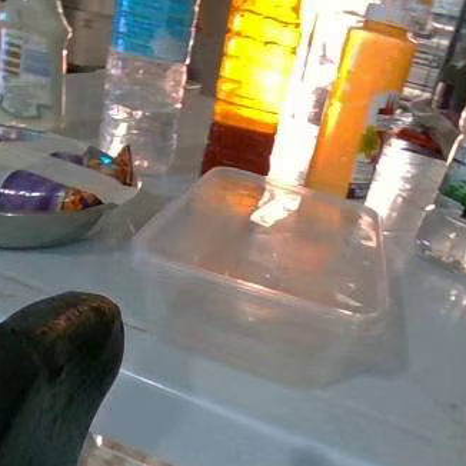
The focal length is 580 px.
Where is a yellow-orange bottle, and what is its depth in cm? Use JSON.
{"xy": [263, 35], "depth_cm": 43.8}
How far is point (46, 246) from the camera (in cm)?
32.2
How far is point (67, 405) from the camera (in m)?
0.080
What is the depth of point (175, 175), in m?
0.520
